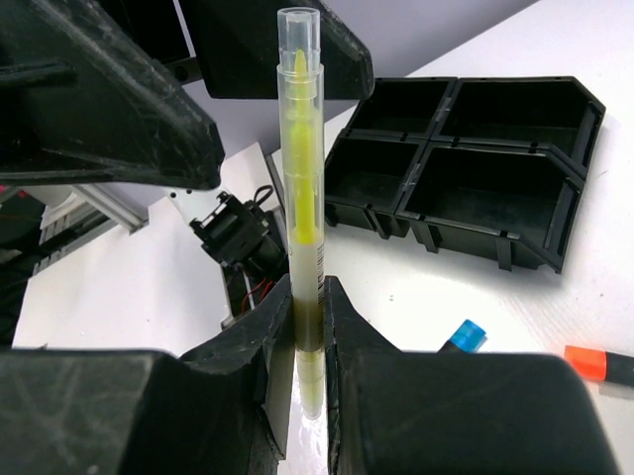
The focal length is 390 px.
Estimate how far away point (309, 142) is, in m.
0.086
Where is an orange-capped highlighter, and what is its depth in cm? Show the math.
Pixel: (597, 365)
Opposite edges: (597, 380), (601, 351)
Apparent size = √((601 − 597)² + (380 − 351)²) = 29 px
True size ≈ 2.7 cm
Depth = focal length × true size ÷ apparent size = 390 × 2.7 ÷ 29 = 36.3 cm
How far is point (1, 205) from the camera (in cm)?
153.4
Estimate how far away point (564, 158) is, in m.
0.427
